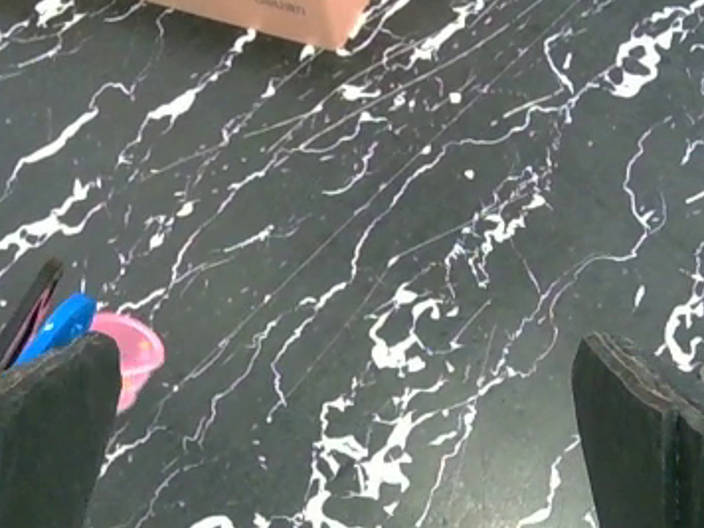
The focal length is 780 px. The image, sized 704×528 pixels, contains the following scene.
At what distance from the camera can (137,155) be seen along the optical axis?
0.43 m

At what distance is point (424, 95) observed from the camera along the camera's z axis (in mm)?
417

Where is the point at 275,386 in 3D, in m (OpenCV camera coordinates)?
(-0.034, 0.056, 0.357)

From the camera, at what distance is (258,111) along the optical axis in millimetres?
428

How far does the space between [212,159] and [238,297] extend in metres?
0.08

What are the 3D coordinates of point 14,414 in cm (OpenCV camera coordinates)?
(-4.5, 2.0, 10.7)

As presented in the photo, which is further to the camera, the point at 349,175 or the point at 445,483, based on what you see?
the point at 349,175

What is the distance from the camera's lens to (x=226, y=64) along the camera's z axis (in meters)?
0.45

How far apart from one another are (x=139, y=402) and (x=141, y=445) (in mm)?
21

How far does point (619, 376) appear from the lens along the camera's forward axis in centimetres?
12.1

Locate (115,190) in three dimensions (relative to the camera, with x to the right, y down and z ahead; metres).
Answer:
(-0.125, -0.039, 0.418)

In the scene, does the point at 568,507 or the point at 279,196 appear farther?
the point at 279,196

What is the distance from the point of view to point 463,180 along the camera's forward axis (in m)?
0.39

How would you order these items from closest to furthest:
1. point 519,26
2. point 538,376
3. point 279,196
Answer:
point 538,376 → point 279,196 → point 519,26

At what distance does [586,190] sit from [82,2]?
0.33 metres

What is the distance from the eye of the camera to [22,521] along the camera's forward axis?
109 millimetres

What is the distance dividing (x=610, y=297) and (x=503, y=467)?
0.09m

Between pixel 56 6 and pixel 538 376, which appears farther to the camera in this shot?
pixel 56 6

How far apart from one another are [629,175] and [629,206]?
1.8cm

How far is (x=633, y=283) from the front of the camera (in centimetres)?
35.4

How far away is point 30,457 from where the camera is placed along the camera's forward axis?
4.39 inches

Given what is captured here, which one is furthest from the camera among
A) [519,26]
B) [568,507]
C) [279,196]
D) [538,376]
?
[519,26]

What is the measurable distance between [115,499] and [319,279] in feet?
0.44
